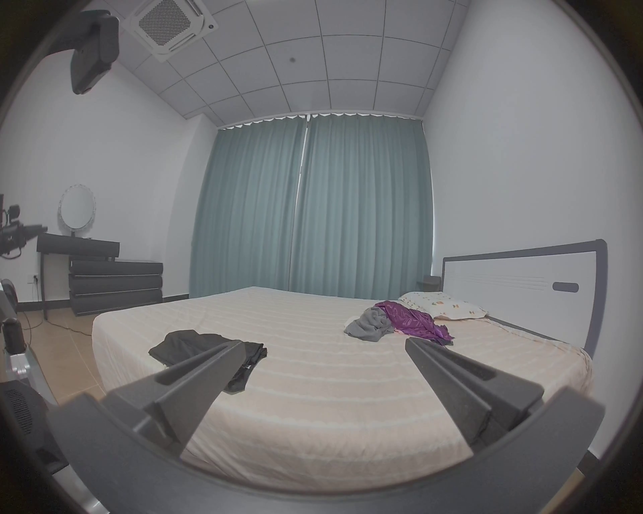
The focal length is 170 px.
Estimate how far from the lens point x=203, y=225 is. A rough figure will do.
2.3 metres
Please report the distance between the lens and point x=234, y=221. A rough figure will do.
2.2 metres
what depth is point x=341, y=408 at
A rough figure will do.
0.3 metres
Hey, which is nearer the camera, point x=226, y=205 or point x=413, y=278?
point x=413, y=278
